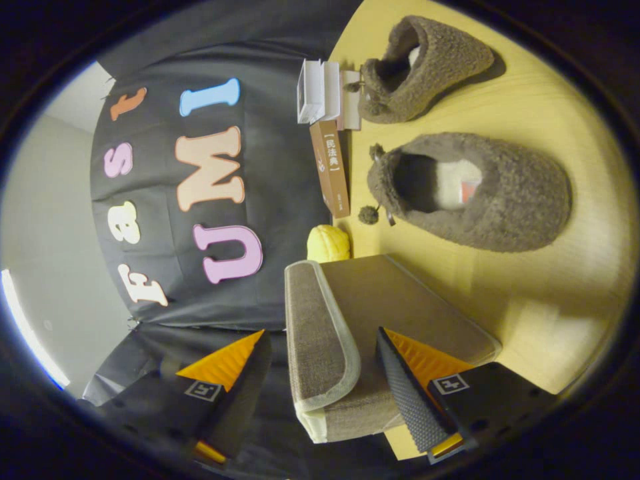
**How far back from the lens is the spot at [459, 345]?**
12.9cm

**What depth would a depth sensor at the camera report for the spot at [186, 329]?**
102.6cm

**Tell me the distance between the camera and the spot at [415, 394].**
6.2cm

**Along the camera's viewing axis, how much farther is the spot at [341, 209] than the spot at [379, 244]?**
15.7cm

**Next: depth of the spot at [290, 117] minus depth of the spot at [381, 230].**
39.9cm

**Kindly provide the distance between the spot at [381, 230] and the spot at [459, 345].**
26.6cm

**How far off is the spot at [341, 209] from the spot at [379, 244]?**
19.2cm

